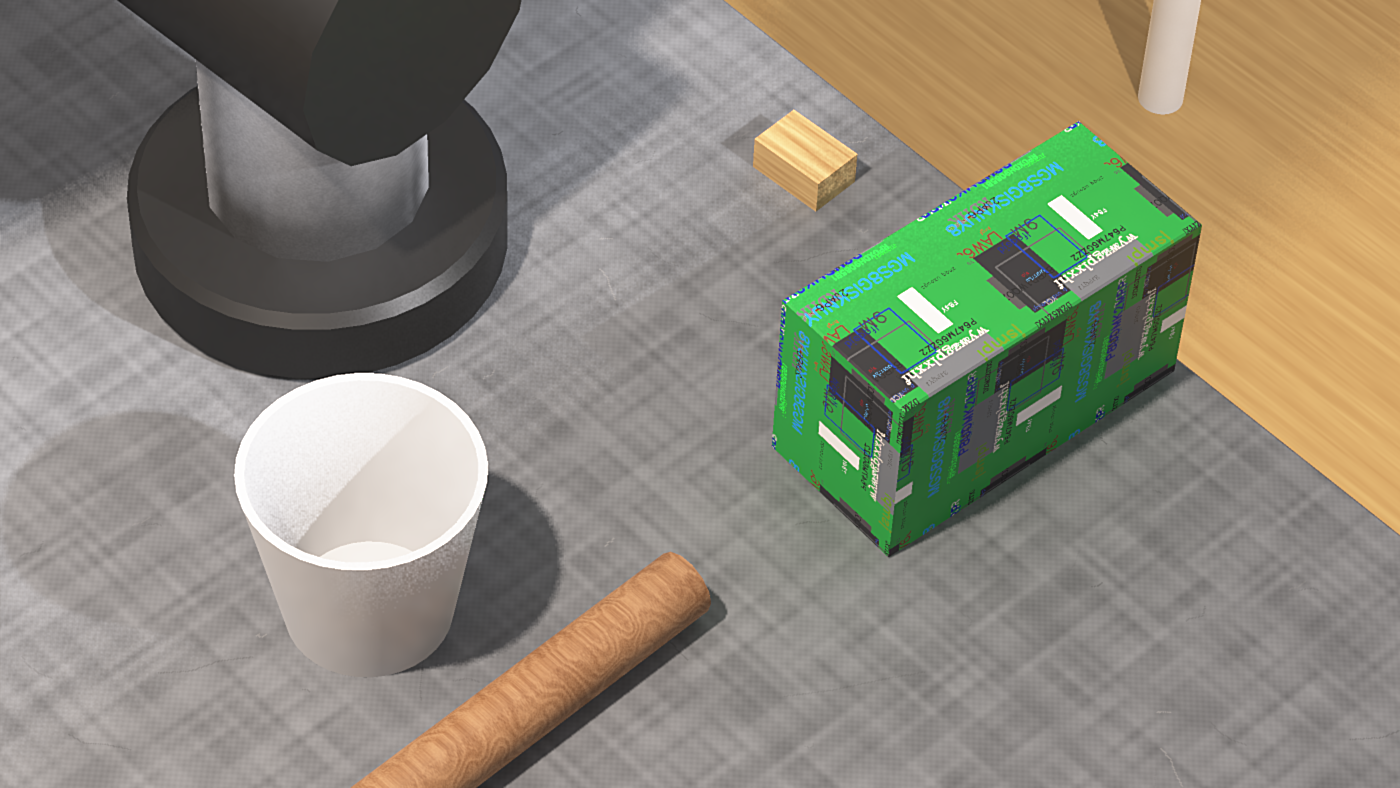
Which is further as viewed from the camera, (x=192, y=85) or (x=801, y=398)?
(x=192, y=85)

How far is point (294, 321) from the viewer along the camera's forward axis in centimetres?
140.9

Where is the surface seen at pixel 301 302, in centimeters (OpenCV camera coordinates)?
(-14.2, -3.3, 141.2)

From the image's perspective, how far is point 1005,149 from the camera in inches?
95.44

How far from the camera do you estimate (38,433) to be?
1.42 m

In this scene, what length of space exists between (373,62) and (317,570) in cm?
17.3

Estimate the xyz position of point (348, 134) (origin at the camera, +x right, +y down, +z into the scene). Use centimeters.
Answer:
(-11.9, -8.8, 134.0)

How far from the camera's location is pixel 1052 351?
54.06 inches

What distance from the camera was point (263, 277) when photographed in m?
1.42

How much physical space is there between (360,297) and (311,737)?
0.17 meters

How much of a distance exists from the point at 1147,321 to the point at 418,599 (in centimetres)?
28.5

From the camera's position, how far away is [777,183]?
4.932ft

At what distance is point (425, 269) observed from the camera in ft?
4.67

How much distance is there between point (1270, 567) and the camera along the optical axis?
1393 millimetres

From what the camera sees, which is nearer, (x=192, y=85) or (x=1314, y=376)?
(x=192, y=85)

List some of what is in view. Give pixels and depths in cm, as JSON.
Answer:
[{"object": "cup", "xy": [363, 505], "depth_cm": 137.2}, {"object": "box", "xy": [982, 336], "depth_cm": 135.1}]

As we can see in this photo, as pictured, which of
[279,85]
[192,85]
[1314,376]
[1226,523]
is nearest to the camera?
[279,85]

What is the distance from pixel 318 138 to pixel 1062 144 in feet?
0.89
